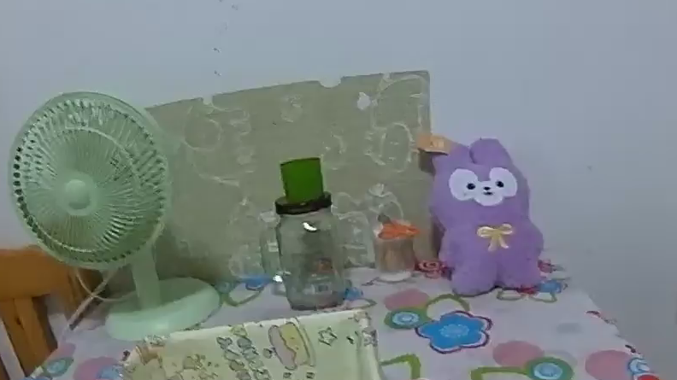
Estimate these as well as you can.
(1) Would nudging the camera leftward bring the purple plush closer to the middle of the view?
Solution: no
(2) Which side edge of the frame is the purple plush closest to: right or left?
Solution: right
